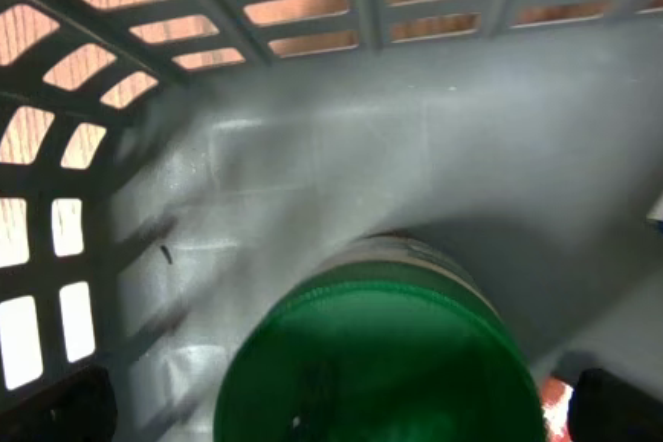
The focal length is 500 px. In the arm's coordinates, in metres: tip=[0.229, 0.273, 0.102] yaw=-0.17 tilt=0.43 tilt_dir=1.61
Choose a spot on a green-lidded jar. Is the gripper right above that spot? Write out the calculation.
Green-lidded jar: pixel (381, 403)
Going straight down, the gripper lands at: (332, 396)
Gap right in the picture: about 0.009 m
Gap up in the picture: about 0.000 m
Picture right, in the arm's axes = (cos(yaw), sin(yaw)) = (cos(-0.17), sin(-0.17)) = (0.986, -0.169)
Picture up, in the arm's axes = (-sin(yaw), cos(yaw)) = (0.169, 0.986)
Move = gap right * picture right + gap up * picture up = 0.009 * (0.986, -0.169) + 0.000 * (0.169, 0.986) = (0.009, -0.002) m
New position = tip + move = (0.229, 0.273) + (0.009, -0.002) = (0.238, 0.271) m
Length of the move = sqrt(0.009^2 + (-0.002)^2) = 0.009 m
Lined up (within 0.02 m)? 0.009 < 0.02, so yes
